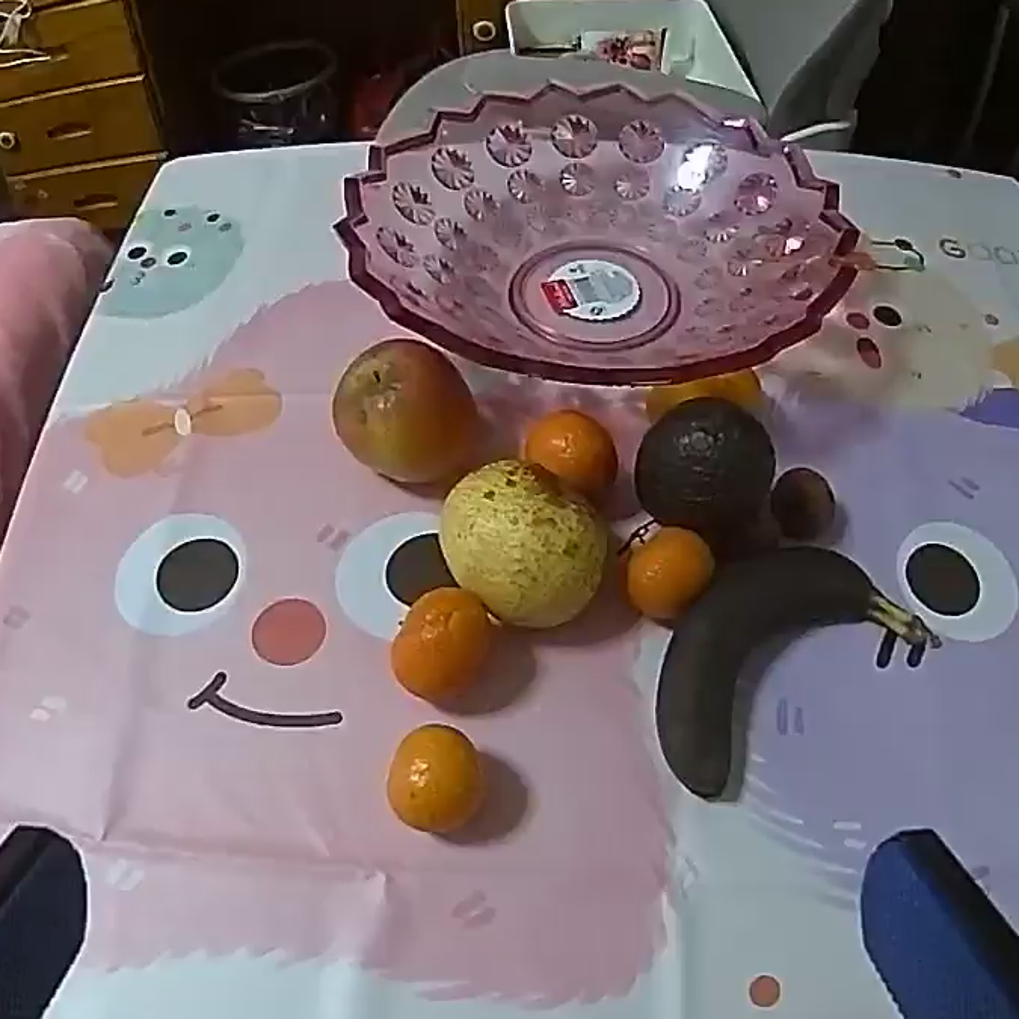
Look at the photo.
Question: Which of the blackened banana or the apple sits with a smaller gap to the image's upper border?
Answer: the apple

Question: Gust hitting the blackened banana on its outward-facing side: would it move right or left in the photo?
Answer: left

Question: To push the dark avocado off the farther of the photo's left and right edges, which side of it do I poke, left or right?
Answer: right

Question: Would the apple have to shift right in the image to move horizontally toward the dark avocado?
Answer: yes

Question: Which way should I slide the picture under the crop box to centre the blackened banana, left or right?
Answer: left

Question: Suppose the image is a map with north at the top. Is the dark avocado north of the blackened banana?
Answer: yes

